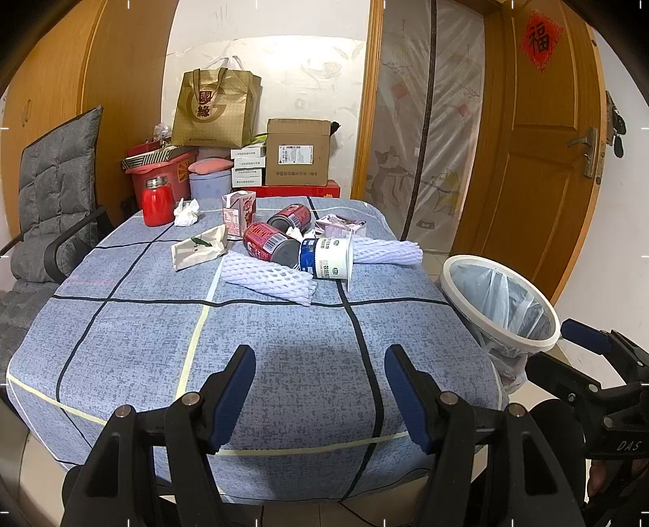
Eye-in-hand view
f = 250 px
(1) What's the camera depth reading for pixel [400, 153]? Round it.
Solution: 127 centimetres
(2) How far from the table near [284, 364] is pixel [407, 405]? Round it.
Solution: 14 centimetres
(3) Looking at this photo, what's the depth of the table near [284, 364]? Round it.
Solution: 20 centimetres
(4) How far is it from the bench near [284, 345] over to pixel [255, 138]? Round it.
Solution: 94 centimetres
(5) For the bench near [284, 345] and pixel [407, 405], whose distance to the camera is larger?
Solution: The bench near [284, 345]
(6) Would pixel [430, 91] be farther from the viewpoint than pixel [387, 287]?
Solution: Yes
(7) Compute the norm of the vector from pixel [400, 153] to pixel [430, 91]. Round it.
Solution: 47 centimetres
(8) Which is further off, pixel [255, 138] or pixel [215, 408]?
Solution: Pixel [255, 138]
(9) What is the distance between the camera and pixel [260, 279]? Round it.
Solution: 27 centimetres
